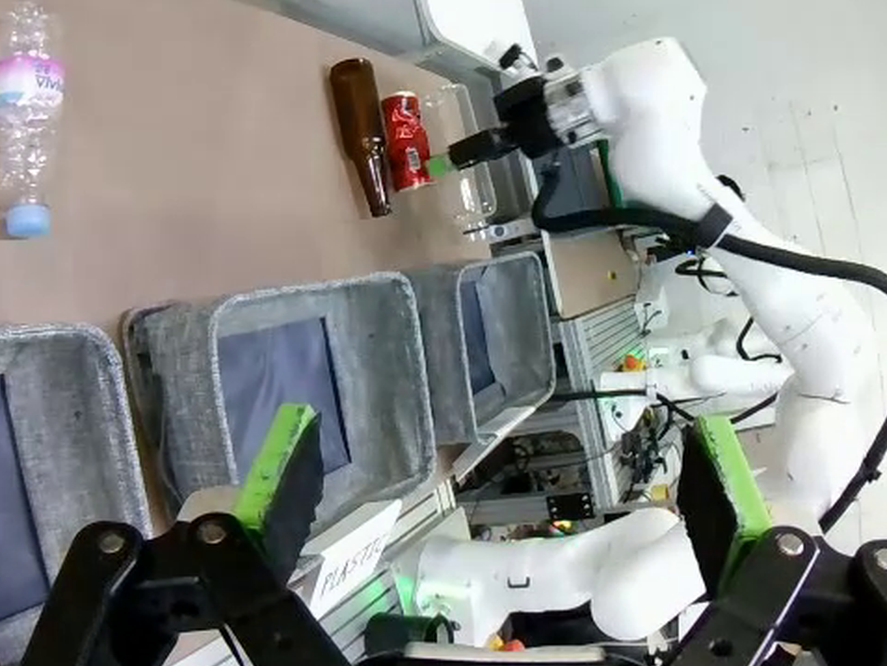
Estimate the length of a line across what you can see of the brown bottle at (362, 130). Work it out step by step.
Actual span ≈ 19.7 cm
Opposite edges: (348, 59), (379, 214)
Span in the image = sqrt((379 - 348)^2 + (214 - 59)^2) = 158 px
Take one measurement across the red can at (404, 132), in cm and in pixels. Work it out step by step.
Actual span ≈ 13.2 cm
Opposite edges: (398, 92), (414, 187)
Span in the image = sqrt((414 - 398)^2 + (187 - 92)^2) = 96 px
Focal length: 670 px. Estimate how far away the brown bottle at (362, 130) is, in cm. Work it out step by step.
Distance from the camera = focal length * actual span / span in the image = 670 * 19.7 / 158 = 83.5 cm
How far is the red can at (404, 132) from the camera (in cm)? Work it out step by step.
Distance from the camera = focal length * actual span / span in the image = 670 * 13.2 / 96 = 92.1 cm
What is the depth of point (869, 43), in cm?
303.3
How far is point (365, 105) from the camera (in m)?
0.805
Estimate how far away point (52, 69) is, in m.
0.411
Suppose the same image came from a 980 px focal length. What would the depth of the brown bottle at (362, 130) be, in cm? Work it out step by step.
Distance from the camera = focal length * actual span / span in the image = 980 * 19.7 / 158 = 122.2 cm
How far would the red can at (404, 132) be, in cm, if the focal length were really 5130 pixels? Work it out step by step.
Distance from the camera = focal length * actual span / span in the image = 5130 * 13.2 / 96 = 705.4 cm
